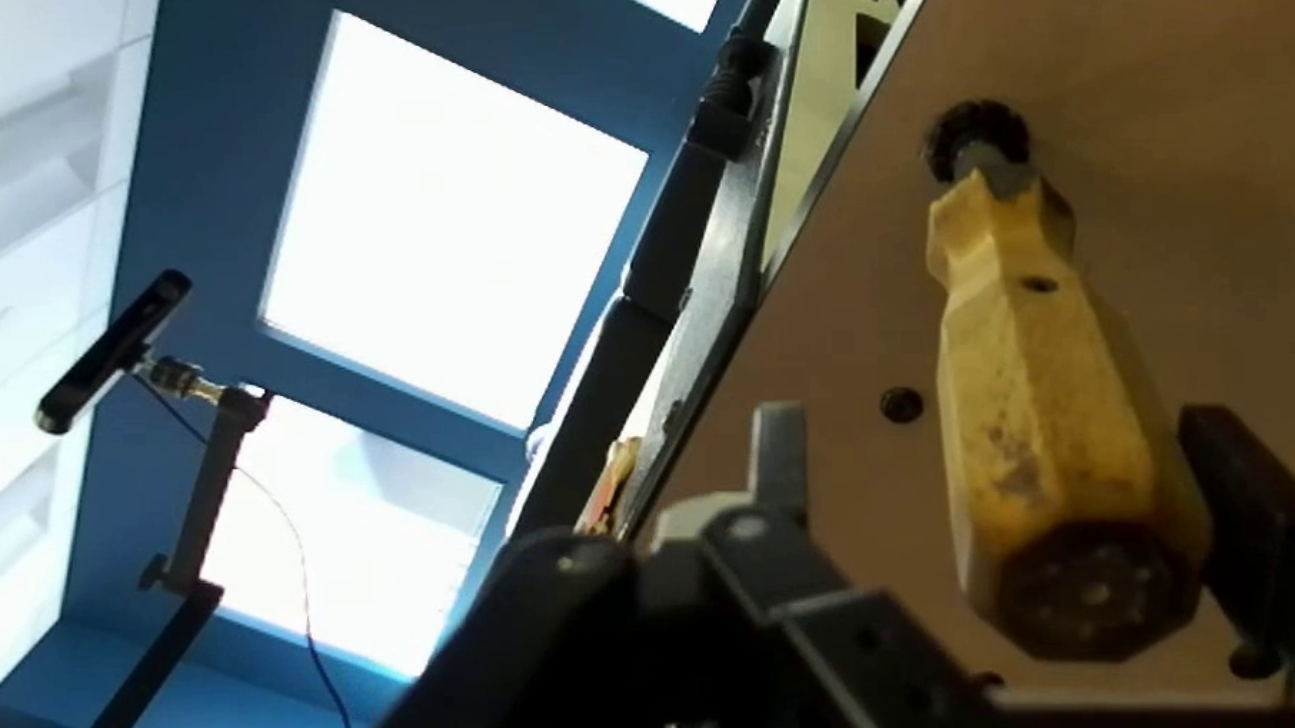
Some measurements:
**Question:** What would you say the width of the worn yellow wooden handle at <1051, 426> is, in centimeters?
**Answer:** 3.4

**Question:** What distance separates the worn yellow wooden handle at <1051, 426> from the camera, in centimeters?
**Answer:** 15.0

